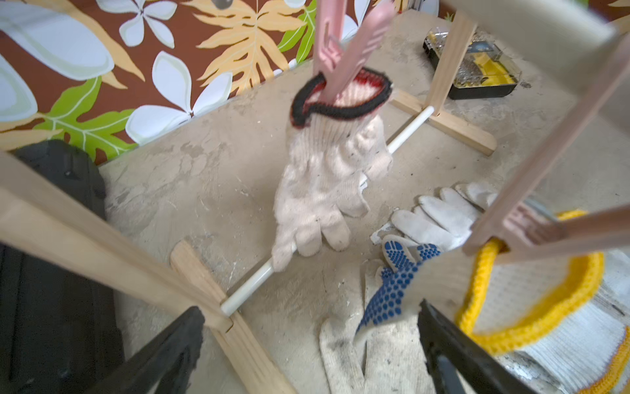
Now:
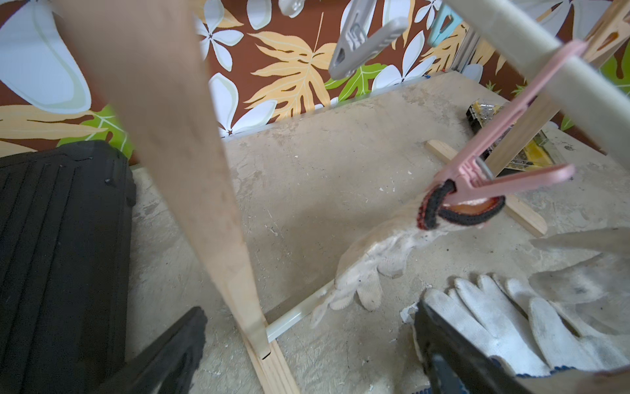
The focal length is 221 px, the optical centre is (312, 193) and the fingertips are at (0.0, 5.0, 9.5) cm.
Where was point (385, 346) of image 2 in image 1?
[358, 267]
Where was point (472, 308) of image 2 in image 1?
[436, 218]
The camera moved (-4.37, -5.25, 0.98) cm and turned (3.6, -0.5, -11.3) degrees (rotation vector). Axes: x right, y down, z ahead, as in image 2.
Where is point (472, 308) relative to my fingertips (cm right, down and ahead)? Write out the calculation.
In image 1: (436, 218)
Lens distortion: small, but non-square pixels can throw off triangulation
Depth: about 26.3 cm
Right of the camera: about 19.1 cm
Down from the camera: about 12.9 cm
From the fingertips = (right, down, depth) - fingertips = (19.1, 12.9, 26.3) - (0.0, 5.0, 9.5) = (19.1, 7.9, 16.8) cm
Between the fingers? no
